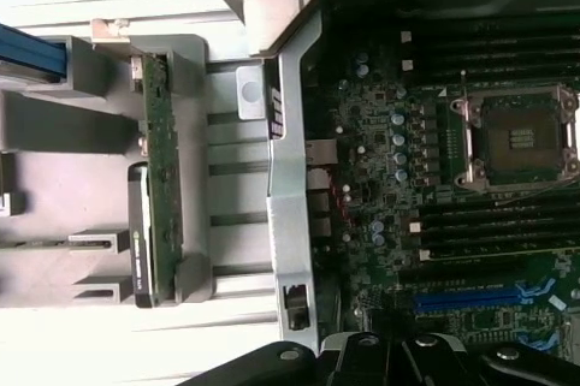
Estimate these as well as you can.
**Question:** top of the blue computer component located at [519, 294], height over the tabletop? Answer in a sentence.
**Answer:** Its top is 0.019 m up.

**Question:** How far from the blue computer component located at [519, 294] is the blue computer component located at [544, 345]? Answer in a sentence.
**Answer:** It's about 0.044 m.

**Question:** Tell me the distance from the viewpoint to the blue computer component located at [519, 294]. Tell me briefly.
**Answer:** Around 0.355 m.

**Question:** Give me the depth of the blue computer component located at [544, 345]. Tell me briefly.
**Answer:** Somewhere near 0.355 m.

